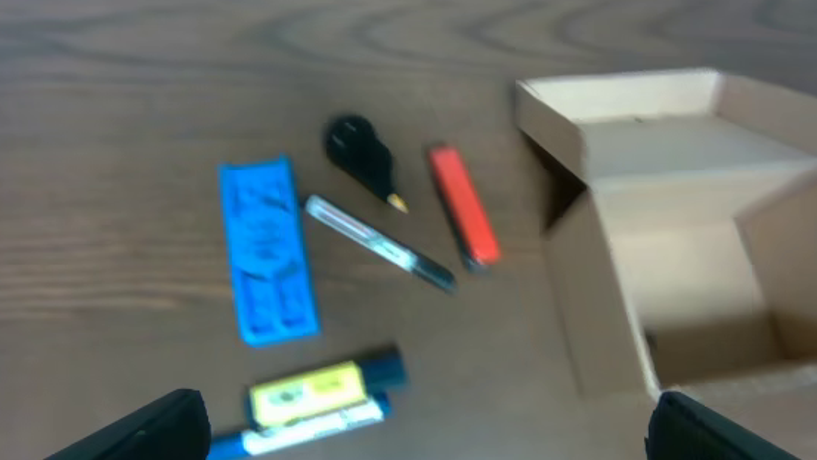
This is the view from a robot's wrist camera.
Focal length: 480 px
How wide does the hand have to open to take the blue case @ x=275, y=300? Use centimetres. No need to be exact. 5 cm
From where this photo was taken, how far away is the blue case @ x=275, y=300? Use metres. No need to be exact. 0.35 m
